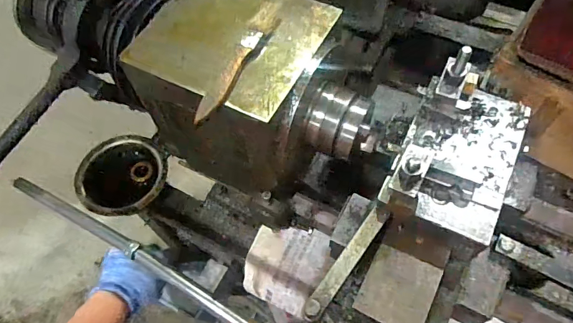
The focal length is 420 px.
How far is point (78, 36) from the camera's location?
504mm

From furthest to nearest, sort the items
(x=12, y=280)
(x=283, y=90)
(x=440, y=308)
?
1. (x=12, y=280)
2. (x=440, y=308)
3. (x=283, y=90)

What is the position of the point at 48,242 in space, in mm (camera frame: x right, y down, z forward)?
(-776, 263, 1360)

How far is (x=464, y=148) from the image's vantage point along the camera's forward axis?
0.447 meters

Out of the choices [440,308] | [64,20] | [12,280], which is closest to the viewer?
[440,308]

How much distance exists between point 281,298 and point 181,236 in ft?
0.608

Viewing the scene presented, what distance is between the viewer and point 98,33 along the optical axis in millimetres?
521

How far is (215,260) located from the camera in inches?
26.29

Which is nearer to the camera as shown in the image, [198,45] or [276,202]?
[198,45]

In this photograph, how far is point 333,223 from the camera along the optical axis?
485 mm

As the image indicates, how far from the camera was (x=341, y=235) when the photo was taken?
1.557ft

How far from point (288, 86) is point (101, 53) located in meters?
0.289

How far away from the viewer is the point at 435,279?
0.420 meters

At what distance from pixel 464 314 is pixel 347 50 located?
0.405m

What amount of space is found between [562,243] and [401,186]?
0.243m

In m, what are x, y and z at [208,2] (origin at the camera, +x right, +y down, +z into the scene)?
(-0.084, -0.172, 0.451)

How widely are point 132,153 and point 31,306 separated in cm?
107.8

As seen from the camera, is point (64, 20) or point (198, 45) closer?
point (198, 45)

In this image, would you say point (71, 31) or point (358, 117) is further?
point (71, 31)

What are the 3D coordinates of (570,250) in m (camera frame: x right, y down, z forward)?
(0.329, 0.103, 0.485)

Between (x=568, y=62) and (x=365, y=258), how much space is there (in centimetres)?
34.2

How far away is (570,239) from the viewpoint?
0.480 meters

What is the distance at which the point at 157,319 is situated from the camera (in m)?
1.235
